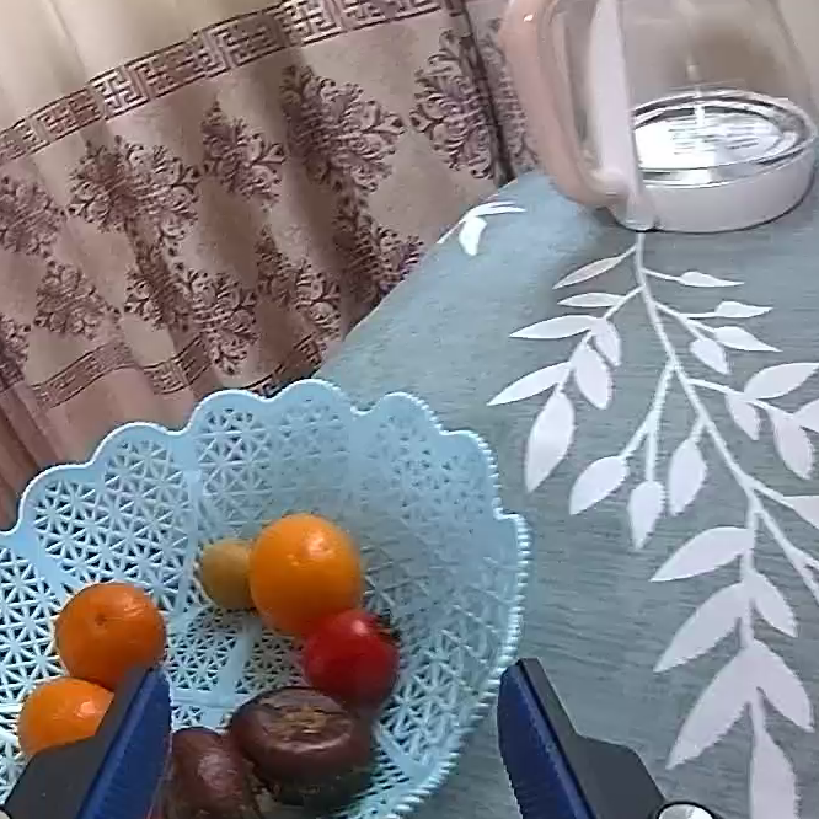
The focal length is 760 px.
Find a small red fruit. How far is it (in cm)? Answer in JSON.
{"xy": [351, 652], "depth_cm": 22.0}
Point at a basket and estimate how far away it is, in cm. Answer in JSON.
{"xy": [405, 486], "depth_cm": 25.9}
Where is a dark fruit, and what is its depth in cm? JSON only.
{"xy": [303, 740], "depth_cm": 19.2}
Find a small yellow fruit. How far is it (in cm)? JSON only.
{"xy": [220, 563], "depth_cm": 27.3}
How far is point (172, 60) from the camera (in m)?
0.68
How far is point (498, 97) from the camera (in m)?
0.60
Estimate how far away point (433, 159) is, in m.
0.64
